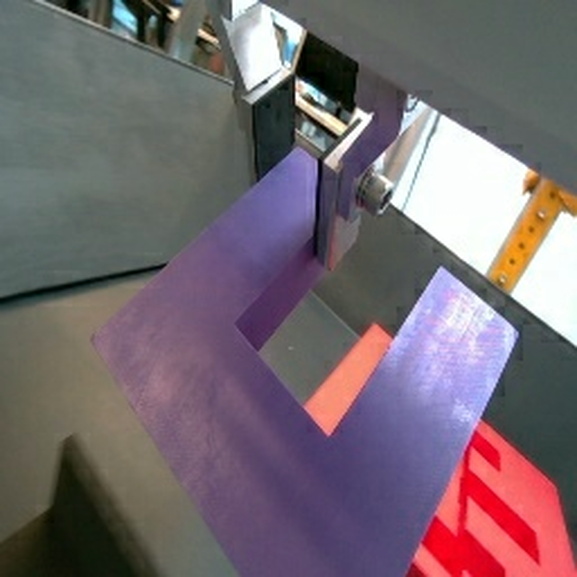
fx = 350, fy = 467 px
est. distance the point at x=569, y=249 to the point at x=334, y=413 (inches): 23.5
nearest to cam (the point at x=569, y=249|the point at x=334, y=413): point at x=334, y=413
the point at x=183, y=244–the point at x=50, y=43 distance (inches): 7.9
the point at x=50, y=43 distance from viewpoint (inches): 13.4
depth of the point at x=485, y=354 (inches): 6.3
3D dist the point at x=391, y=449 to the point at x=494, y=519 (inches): 9.8
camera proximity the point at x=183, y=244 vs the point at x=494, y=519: point at x=494, y=519
